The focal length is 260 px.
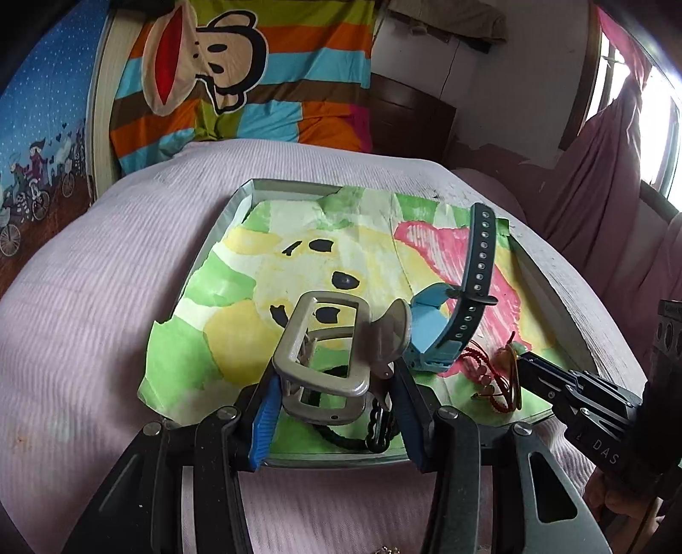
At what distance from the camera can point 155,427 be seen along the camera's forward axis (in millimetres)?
63

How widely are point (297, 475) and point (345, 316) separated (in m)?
0.109

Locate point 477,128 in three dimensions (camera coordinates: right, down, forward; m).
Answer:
(0.864, -1.034, 1.195)

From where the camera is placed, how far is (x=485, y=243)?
121 millimetres

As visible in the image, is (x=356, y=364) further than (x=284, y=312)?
No

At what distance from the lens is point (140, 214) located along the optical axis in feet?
0.559

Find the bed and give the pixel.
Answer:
[85,264]

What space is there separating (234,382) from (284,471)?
5.5 centimetres

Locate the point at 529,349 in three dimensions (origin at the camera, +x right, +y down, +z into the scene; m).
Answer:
(0.185, 0.050, 0.200)

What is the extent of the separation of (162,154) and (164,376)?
1182 millimetres

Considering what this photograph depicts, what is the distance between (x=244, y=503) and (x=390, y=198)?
0.965 ft

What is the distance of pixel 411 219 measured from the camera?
277mm

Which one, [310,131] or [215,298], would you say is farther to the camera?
[310,131]

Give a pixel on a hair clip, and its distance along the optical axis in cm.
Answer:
(324, 354), 15.9 cm

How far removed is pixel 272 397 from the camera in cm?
8.9

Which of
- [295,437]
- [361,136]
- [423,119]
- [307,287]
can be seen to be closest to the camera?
[295,437]

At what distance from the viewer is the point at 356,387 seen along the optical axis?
0.278ft

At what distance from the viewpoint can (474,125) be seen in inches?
47.72

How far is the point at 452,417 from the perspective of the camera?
0.234 ft
